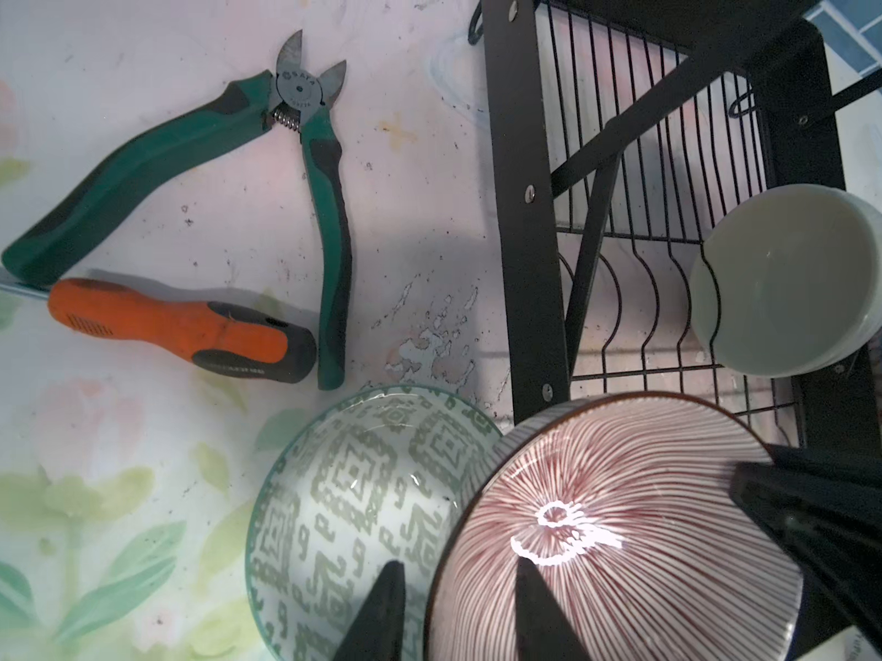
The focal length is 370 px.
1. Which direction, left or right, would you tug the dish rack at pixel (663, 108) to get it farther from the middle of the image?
right
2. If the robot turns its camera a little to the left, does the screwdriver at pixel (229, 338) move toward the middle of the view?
yes
